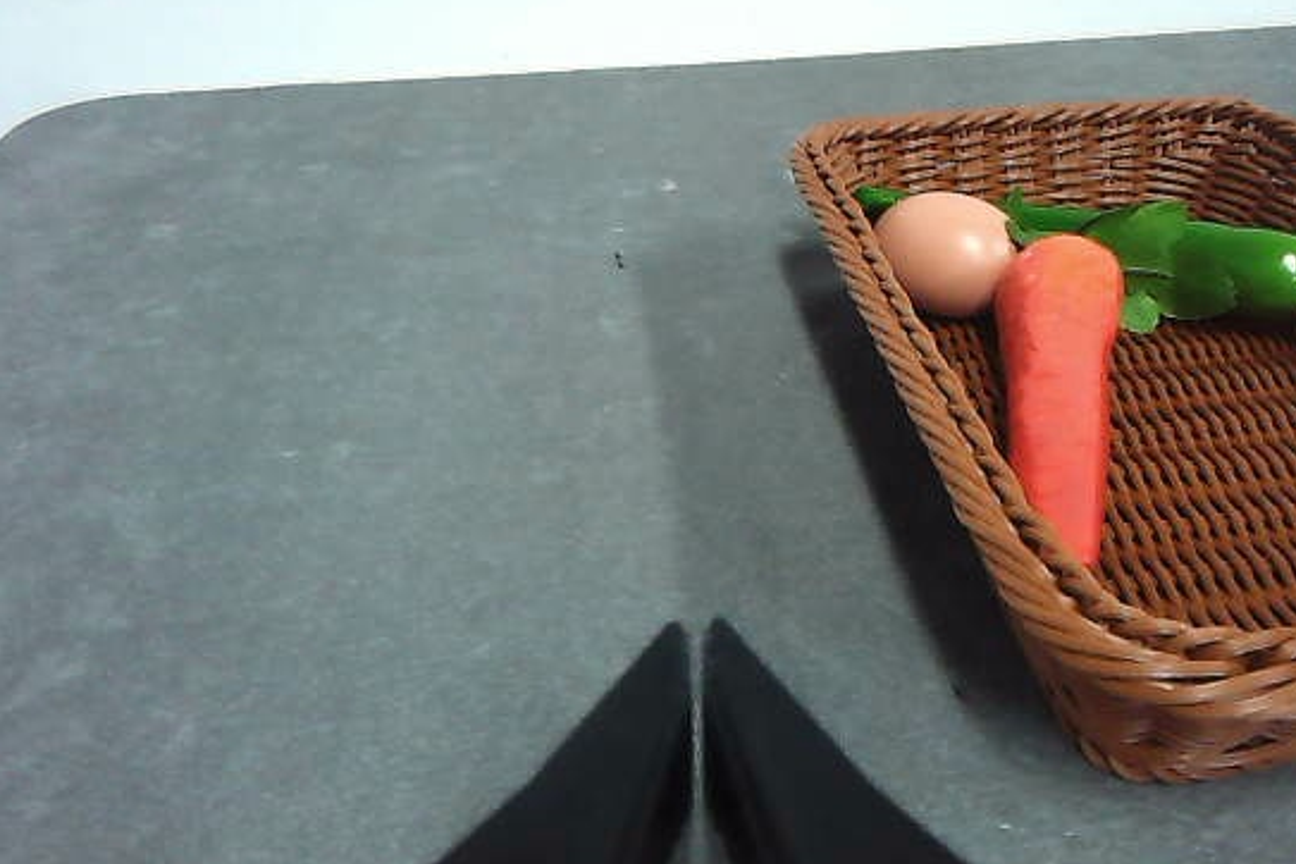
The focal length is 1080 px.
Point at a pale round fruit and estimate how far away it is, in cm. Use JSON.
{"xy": [946, 251], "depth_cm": 37.5}
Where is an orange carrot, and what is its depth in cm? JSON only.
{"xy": [1063, 375], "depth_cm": 30.9}
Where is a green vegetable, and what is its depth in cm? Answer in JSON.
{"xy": [1216, 261], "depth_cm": 37.1}
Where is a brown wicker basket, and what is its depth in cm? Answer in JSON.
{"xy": [1158, 650], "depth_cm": 19.3}
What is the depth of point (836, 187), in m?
0.39
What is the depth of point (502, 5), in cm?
68.2
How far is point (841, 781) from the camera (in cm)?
8.6
